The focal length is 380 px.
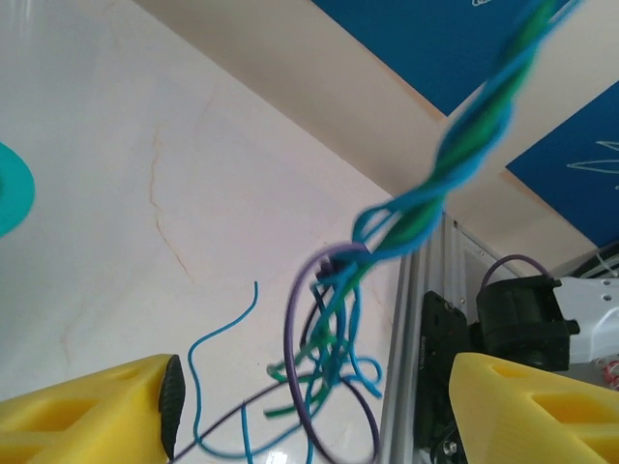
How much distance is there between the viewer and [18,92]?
13.05 inches

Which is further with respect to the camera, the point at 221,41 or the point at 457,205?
the point at 457,205

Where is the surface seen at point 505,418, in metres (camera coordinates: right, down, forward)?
(0.036, 0.034, 0.069)

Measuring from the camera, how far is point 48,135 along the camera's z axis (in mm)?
324

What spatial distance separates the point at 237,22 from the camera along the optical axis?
0.560 meters

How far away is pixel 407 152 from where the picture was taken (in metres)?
0.618

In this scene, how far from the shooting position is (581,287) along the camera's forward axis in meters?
0.336

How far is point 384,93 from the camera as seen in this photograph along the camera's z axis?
0.568 metres

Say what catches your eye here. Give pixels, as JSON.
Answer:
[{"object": "twisted cables", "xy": [462, 145]}]

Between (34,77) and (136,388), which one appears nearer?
(136,388)

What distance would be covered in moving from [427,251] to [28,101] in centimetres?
50.3

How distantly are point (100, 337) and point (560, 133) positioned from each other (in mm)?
610

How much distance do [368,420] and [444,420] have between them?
0.312 feet

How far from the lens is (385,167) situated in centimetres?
64.4

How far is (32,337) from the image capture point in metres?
0.239

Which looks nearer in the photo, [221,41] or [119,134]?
[119,134]

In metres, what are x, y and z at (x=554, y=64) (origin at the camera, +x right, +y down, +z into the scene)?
(0.316, -0.216, 0.487)

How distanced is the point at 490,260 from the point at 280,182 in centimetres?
41.8
